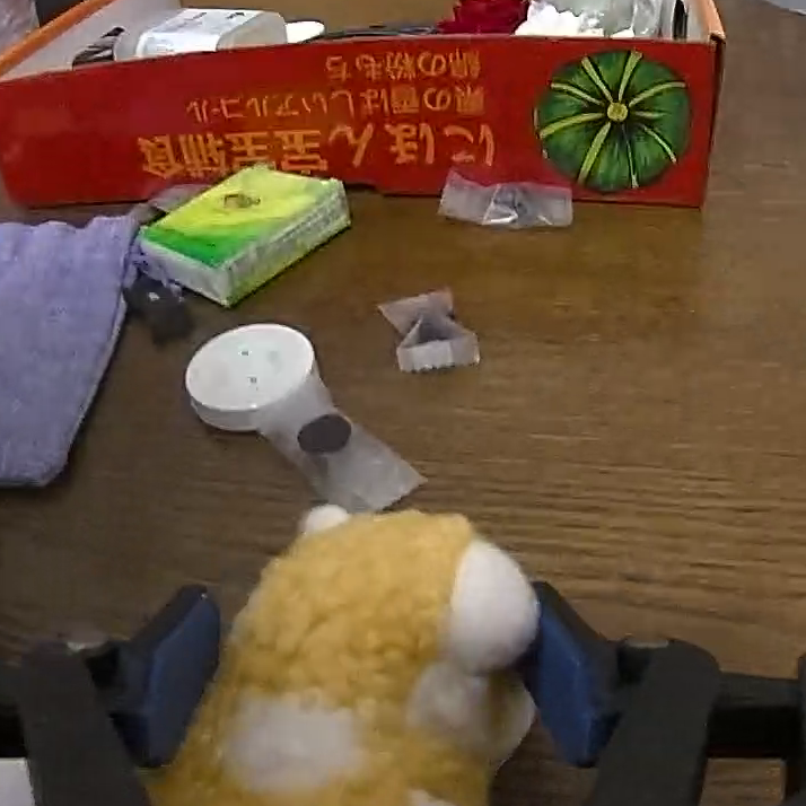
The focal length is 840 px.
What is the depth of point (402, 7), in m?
0.47
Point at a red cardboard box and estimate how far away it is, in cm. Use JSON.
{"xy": [612, 120], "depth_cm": 27.6}
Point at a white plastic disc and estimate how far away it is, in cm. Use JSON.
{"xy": [248, 369], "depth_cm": 24.9}
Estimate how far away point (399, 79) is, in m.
0.28
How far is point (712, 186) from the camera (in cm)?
31.3
